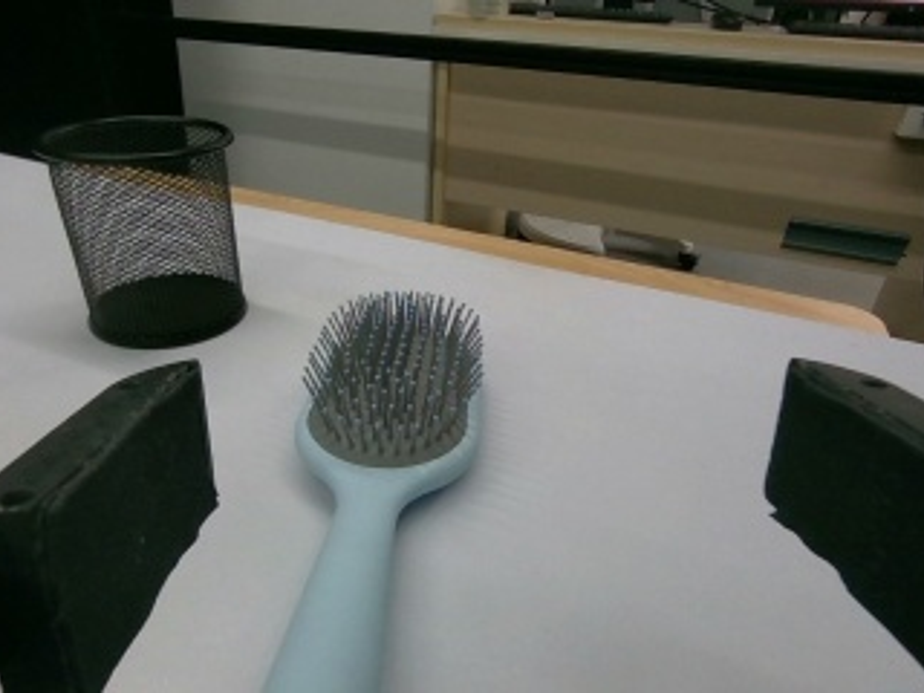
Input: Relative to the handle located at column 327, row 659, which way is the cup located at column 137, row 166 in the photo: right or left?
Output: Left.
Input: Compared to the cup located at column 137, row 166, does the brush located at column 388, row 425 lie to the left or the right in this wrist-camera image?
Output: Right.
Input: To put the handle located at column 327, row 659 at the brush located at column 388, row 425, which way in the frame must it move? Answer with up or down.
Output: Up.
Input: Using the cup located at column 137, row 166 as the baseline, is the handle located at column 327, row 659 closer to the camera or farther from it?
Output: Closer.
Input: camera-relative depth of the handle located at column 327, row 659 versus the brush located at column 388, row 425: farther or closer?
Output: Closer.
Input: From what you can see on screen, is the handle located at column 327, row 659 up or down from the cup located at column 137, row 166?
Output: Down.
